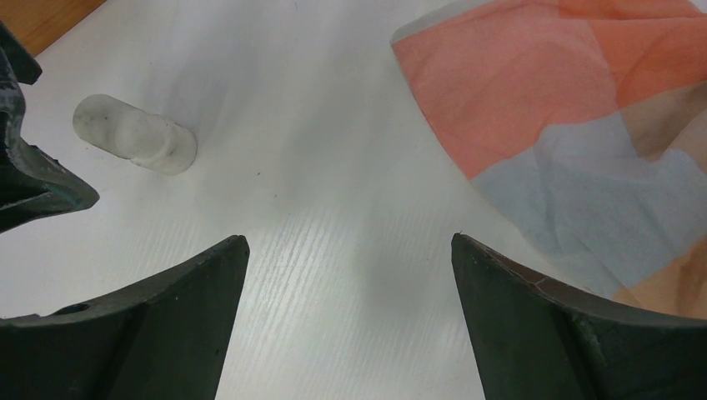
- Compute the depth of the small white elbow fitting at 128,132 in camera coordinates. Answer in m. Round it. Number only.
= 0.22
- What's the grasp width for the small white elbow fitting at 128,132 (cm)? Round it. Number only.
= 3
